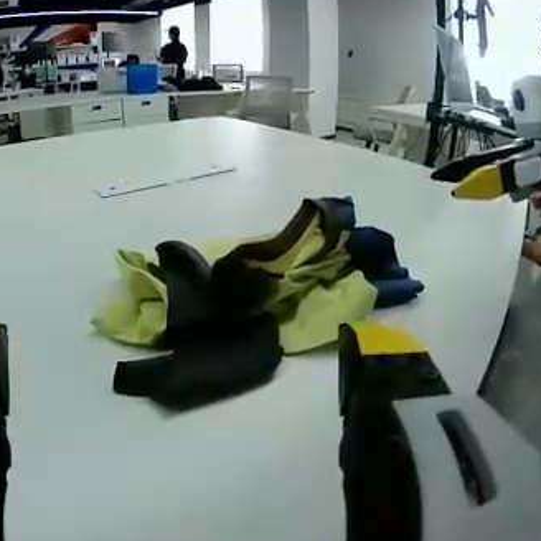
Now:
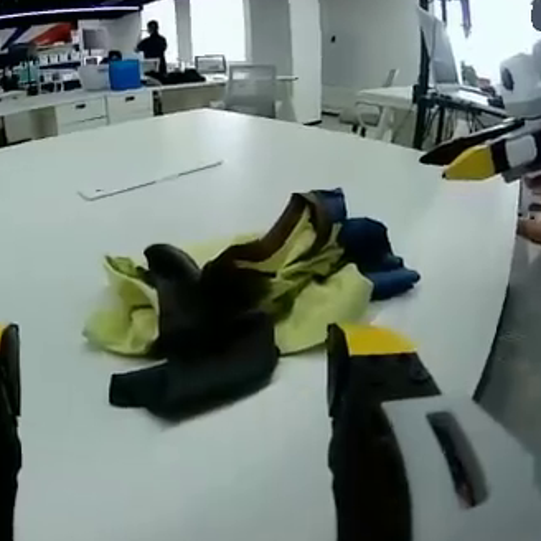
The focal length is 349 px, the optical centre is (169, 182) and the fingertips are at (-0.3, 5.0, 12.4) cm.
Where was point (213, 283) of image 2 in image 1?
[222, 280]
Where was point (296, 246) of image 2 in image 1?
[304, 250]
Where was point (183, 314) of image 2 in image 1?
[192, 308]
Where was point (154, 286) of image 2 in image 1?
[163, 280]
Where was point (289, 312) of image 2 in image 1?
[294, 314]
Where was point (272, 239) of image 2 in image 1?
[282, 241]
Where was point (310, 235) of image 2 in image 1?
[319, 240]
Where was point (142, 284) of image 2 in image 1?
[153, 277]
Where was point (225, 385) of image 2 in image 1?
[229, 379]
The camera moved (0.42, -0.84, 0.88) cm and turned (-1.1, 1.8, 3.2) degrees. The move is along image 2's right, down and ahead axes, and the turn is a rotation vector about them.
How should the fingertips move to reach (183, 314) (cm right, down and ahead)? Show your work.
Match in image 1: (192, 308)
Lens distortion: small
Without the rotation = (192, 308) rotated by (1.1, -1.8, -3.2) degrees = (188, 299)
Disparity in y = 299 − 314 = -15 px
Pixels from centre = 299 − 182 = 117 px
Depth = (focal length × move down − pixels from centre × move ahead) / disparity = (349 × (-0.84) − 117 × 0.88) / (-15) = (-293.16 − 102.96) / (-15) = -396.12 / (-15) = 26.4 cm
Right of the camera ≈ 1.2 cm
Down from the camera ≈ 10.5 cm
From the fingertips = (right, down, depth) − fingertips = (1.2, 10.5, 26.4) − (-0.3, 5.0, 12.4) = (1.5, 5.5, 14.0) cm
Between the fingers? no
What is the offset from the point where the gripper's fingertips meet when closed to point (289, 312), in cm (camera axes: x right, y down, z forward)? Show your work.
Match in image 1: (294, 314)
Lens distortion: large, but it has little effect on this depth
Without the rotation = (294, 314) rotated by (1.1, -1.8, -3.2) degrees = (288, 298)
Disparity in y = 298 − 312 = -14 px
Pixels from centre = 298 − 182 = 116 px
Depth = (focal length × move down − pixels from centre × move ahead) / disparity = (349 × (-0.84) − 116 × 0.88) / (-14) = (-293.16 − 102.08) / (-14) = -395.24 / (-14) = 28.2 cm
Right of the camera ≈ 10.7 cm
Down from the camera ≈ 11.6 cm
From the fingertips = (right, down, depth) − fingertips = (10.7, 11.6, 28.2) − (-0.3, 5.0, 12.4) = (11.0, 6.6, 15.8) cm
Between the fingers? no
